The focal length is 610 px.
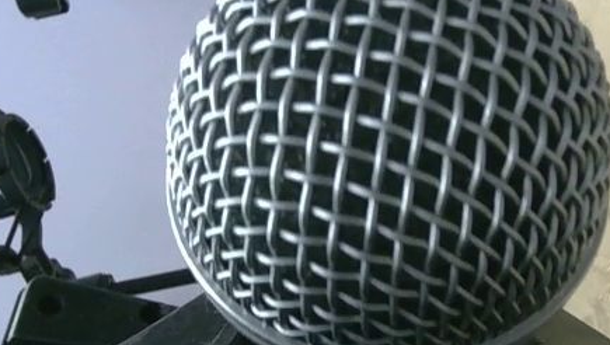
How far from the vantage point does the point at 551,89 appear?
0.072 meters

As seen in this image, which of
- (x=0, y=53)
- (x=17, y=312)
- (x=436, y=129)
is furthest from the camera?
(x=0, y=53)

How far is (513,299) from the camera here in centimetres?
7.7

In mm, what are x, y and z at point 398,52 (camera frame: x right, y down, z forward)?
(11, -14, 72)

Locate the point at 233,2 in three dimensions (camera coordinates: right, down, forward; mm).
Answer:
(-9, -23, 84)

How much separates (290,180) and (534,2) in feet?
0.124

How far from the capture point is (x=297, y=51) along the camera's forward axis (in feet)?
0.247

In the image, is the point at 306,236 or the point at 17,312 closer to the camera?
the point at 306,236

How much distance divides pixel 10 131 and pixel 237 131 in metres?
0.273

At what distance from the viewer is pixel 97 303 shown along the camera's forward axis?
0.217m

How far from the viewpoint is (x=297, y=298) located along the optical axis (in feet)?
0.253

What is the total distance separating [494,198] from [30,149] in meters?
0.308

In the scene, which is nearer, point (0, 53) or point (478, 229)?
point (478, 229)

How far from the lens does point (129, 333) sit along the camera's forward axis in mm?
214

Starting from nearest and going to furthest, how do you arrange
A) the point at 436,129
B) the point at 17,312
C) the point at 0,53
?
the point at 436,129 → the point at 17,312 → the point at 0,53

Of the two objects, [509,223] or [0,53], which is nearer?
[509,223]

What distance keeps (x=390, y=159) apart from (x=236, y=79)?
2.3 centimetres

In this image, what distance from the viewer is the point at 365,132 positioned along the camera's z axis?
0.071 metres

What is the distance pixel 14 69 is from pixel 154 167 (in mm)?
226

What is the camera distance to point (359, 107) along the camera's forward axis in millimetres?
72

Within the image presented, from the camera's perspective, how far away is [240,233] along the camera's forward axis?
0.263 ft

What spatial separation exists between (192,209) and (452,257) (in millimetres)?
36

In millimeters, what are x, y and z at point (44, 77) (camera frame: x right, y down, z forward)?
(-357, -131, 894)
